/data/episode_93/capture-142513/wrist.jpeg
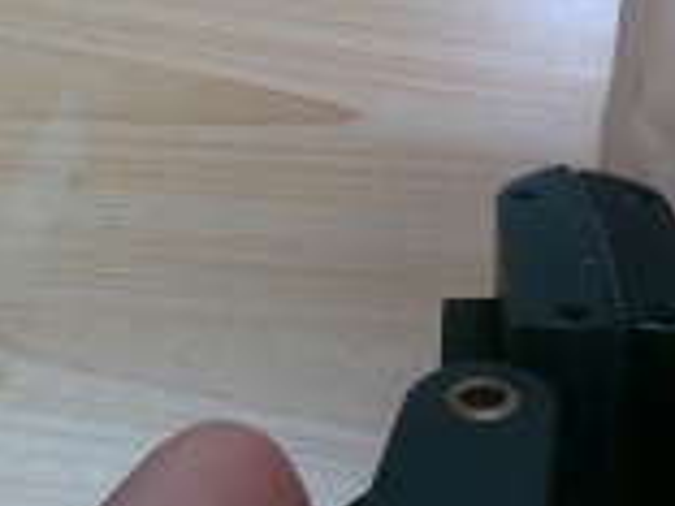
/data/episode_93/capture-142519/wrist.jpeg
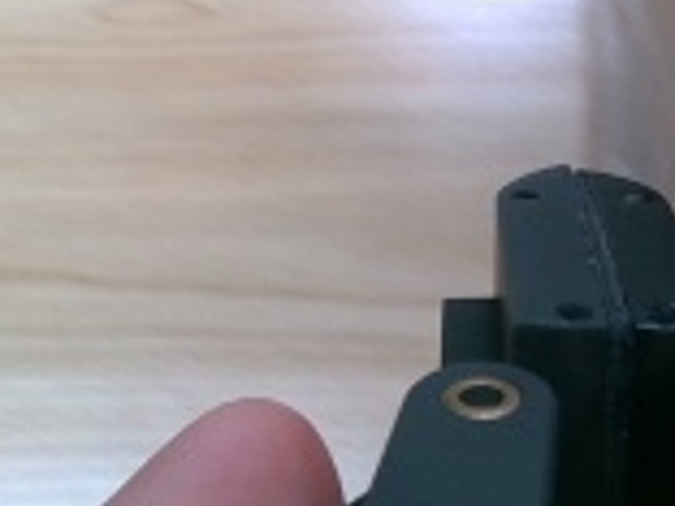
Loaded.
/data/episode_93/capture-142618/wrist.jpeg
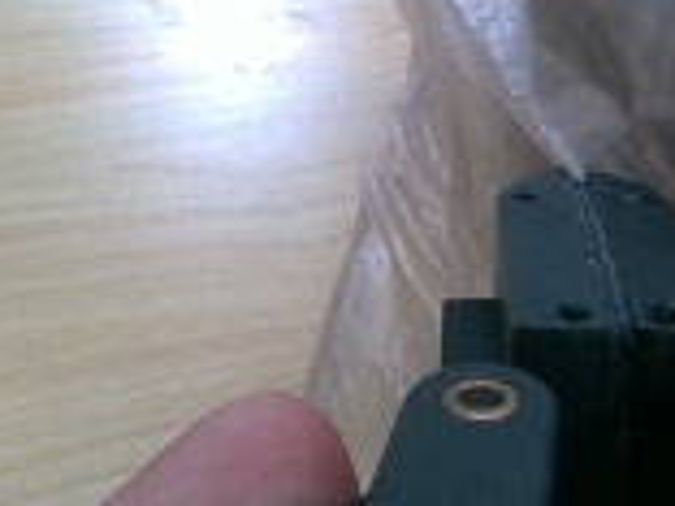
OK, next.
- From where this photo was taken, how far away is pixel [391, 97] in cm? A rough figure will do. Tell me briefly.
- Measured from the camera, pixel [391, 97] is 35 cm away.
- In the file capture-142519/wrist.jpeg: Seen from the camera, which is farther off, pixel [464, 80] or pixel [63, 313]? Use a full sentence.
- Depth comparison of pixel [464, 80] and pixel [63, 313]: the farther is pixel [464, 80].
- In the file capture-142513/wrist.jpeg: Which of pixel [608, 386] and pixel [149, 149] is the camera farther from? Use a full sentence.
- Given pixel [608, 386] and pixel [149, 149], the farther one from the lens is pixel [149, 149].
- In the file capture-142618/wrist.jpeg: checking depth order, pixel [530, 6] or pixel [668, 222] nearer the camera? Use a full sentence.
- The nearer to the camera, of pixel [530, 6] and pixel [668, 222], is pixel [668, 222].
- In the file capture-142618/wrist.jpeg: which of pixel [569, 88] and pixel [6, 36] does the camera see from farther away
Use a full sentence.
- Comparing how far pixel [569, 88] and pixel [6, 36] are from the camera, the farther is pixel [6, 36].
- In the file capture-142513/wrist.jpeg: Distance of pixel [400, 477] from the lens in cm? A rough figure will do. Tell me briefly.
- The distance from the camera to pixel [400, 477] is 7 cm.
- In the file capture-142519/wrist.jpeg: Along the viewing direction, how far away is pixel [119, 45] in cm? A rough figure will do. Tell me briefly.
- The picture puts pixel [119, 45] at a depth of 19 cm.
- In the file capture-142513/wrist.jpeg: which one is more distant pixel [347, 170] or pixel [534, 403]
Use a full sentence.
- Comparing pixel [347, 170] with pixel [534, 403], the object at greater depth is pixel [347, 170].
